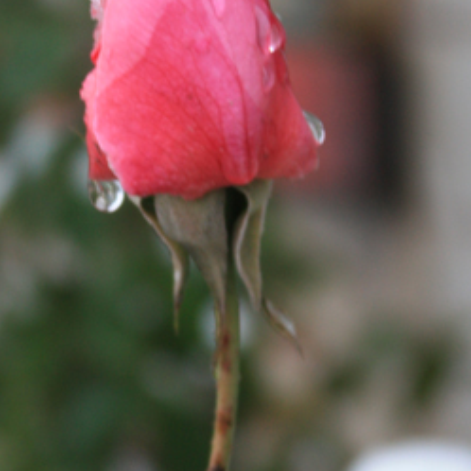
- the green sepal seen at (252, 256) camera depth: 25 cm.
